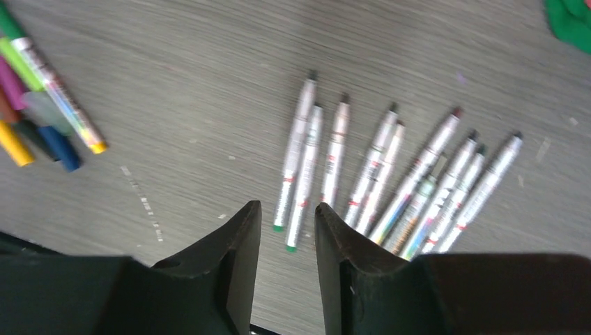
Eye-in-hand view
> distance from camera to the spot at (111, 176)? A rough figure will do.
Approximately 27 cm.
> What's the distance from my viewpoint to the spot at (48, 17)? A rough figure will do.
Approximately 23 cm.
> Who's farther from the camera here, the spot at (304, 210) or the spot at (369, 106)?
The spot at (304, 210).
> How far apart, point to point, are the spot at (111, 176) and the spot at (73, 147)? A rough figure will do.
Approximately 4 cm.
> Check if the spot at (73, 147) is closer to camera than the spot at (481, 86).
No.
